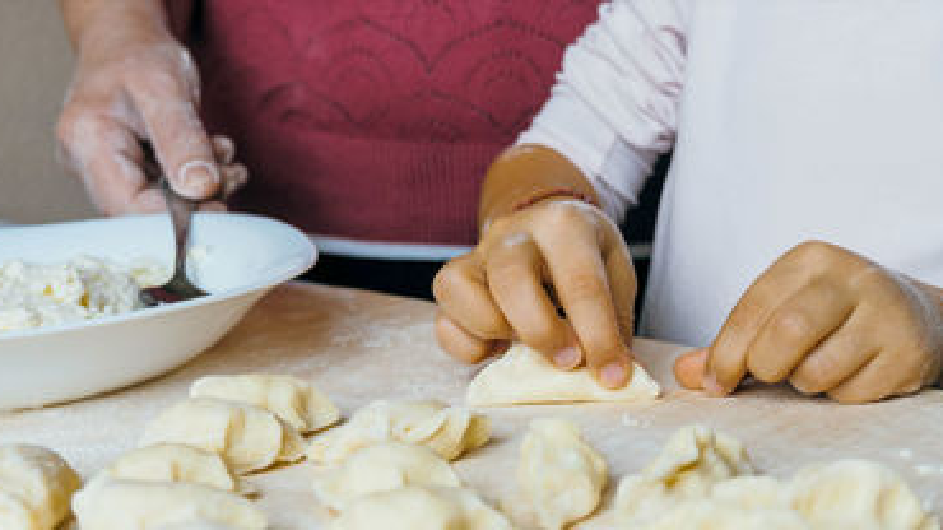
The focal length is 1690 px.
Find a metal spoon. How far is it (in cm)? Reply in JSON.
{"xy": [182, 248], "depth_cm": 88.9}
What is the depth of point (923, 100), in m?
0.89
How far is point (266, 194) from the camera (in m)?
1.17
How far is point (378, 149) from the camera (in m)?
1.11
